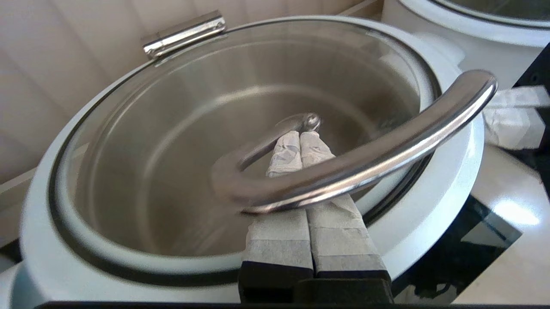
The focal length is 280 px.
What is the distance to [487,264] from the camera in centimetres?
28.9

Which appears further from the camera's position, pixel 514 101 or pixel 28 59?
pixel 28 59

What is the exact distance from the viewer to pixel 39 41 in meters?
0.271

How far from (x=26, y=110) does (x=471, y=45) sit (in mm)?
505

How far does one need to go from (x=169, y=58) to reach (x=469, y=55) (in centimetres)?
33.9

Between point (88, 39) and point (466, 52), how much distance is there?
1.372 ft

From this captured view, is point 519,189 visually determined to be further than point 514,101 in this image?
Yes

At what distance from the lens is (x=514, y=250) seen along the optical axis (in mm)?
296

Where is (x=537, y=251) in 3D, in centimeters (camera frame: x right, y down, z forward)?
(27.8, 9.7, 29.4)

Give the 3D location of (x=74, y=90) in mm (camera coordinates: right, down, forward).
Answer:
(-231, -79, 319)

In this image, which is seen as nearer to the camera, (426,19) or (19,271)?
(19,271)

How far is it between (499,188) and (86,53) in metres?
0.498

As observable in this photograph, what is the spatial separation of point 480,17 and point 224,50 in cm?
28.1

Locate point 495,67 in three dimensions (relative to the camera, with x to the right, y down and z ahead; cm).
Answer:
(25.8, -10.8, 32.4)

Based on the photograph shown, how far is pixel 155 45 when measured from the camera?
10.68 inches

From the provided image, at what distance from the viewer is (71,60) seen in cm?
29.5

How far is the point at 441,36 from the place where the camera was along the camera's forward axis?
1.057 ft

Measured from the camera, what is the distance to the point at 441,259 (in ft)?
0.964

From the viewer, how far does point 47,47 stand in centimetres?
27.7

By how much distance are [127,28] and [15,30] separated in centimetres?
9.4

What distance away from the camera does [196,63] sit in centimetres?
29.3
